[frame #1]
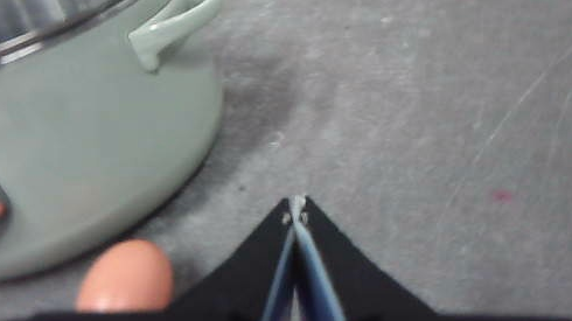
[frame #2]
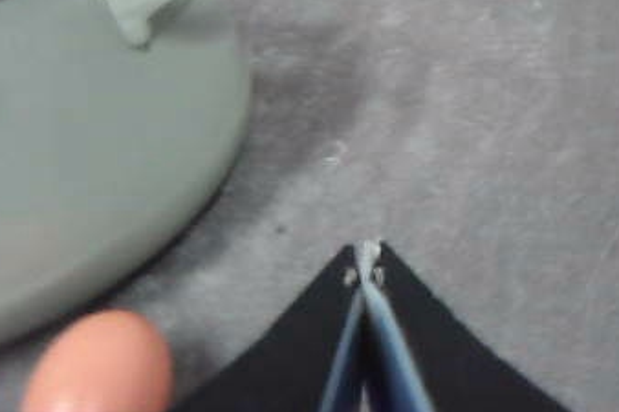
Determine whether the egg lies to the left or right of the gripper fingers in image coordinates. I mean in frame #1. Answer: left
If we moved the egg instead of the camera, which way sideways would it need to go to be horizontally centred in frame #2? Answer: right
